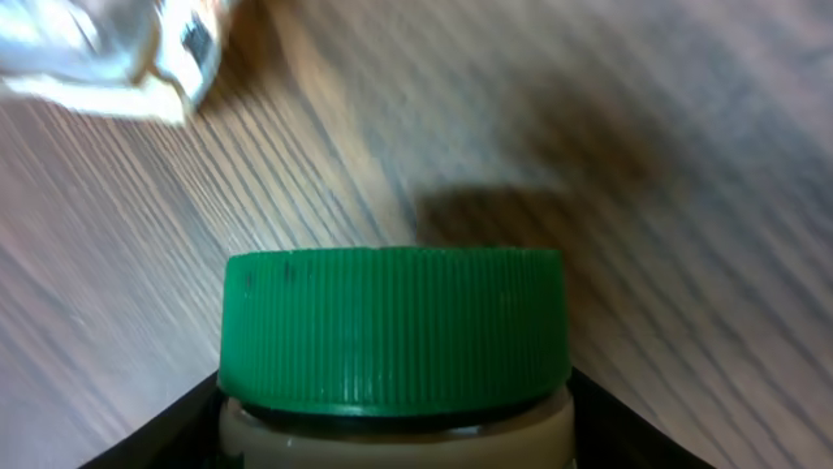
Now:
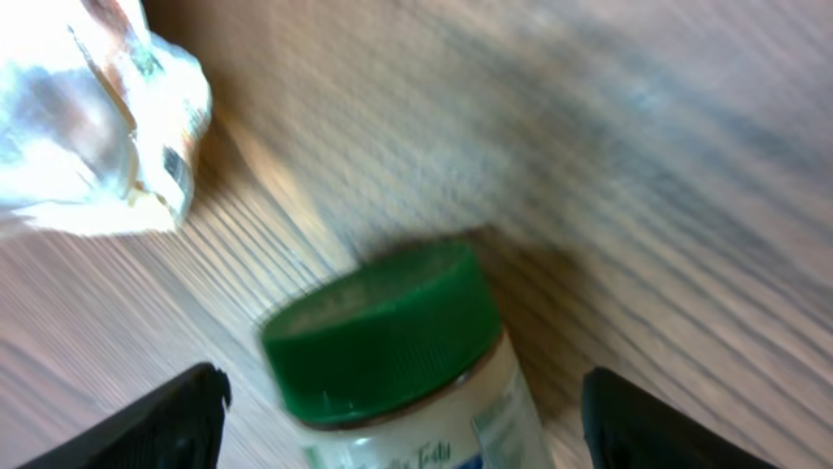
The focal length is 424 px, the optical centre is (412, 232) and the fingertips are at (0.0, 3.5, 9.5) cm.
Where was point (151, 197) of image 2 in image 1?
[167, 86]
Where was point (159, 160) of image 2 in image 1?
[181, 34]
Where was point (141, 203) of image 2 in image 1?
[153, 91]
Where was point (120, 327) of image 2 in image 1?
[105, 232]
